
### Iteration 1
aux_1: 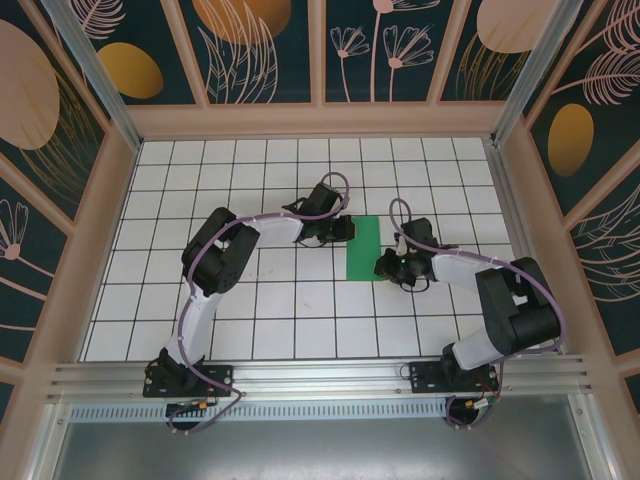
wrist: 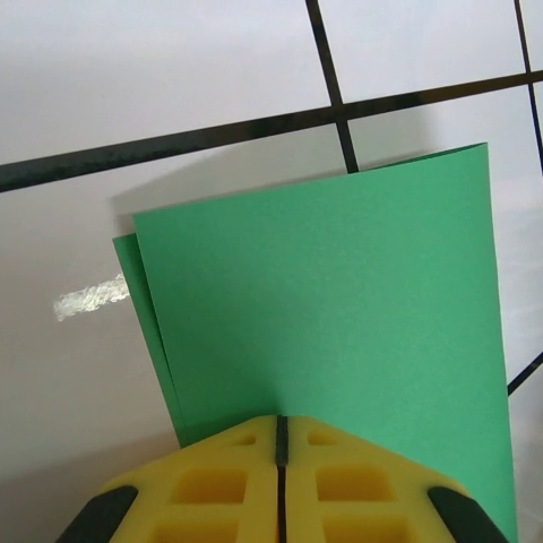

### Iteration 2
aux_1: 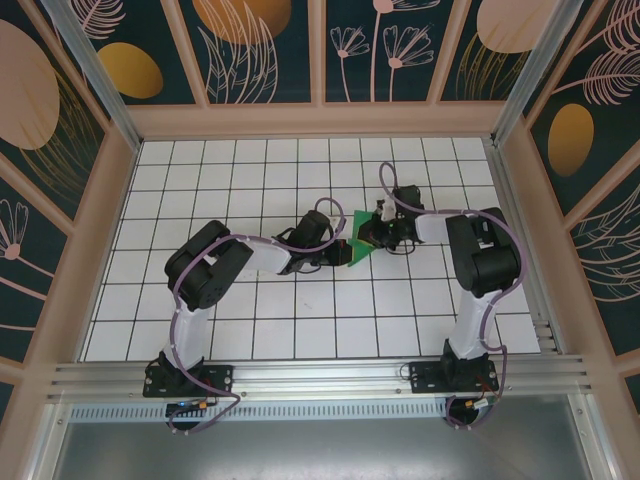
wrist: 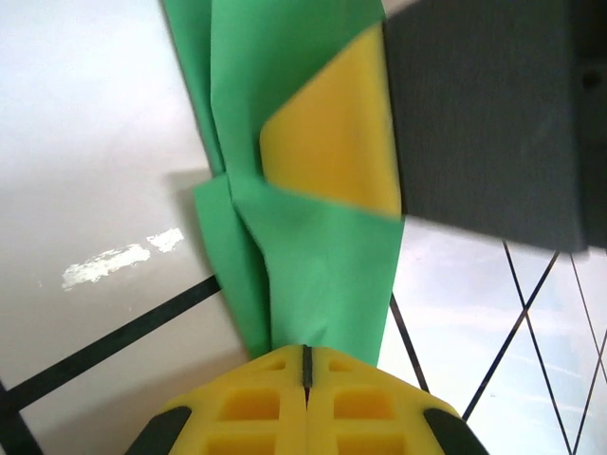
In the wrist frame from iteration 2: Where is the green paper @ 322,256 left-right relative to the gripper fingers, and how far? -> 5 millimeters right to line up with the green paper @ 322,256.
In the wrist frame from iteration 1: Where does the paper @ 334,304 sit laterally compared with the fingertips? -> Roughly 12 millimeters right.

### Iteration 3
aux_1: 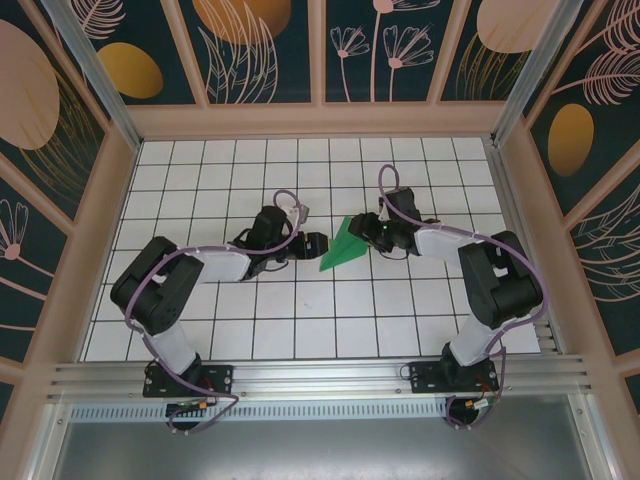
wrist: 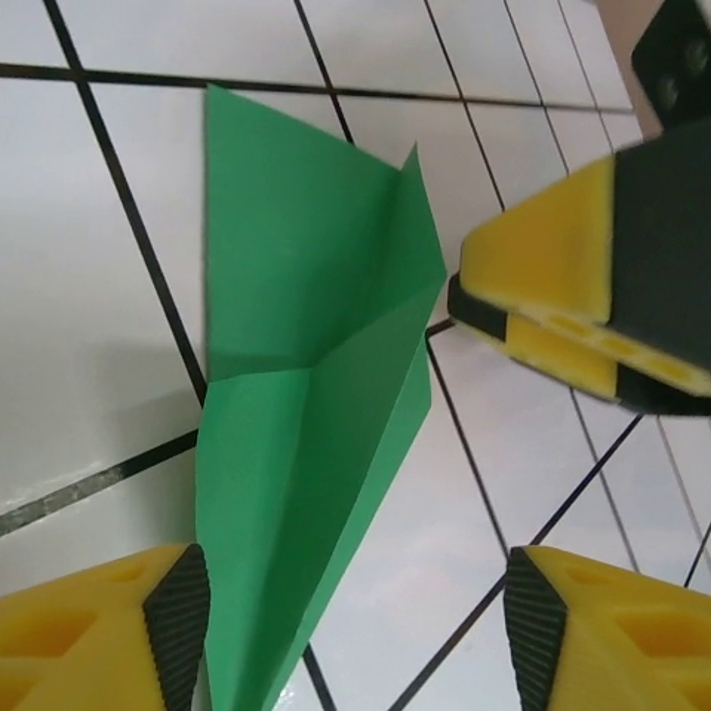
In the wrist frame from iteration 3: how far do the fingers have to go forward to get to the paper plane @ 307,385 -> That'd be 81 millimeters.
